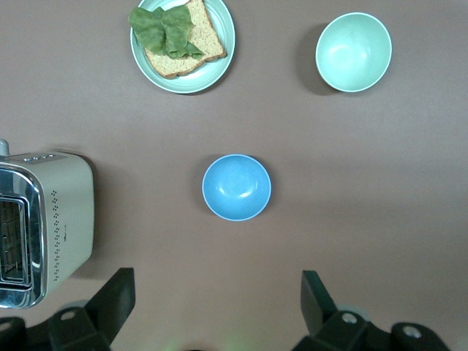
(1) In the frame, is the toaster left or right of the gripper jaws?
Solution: Left
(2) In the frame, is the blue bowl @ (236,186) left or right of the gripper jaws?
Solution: Right
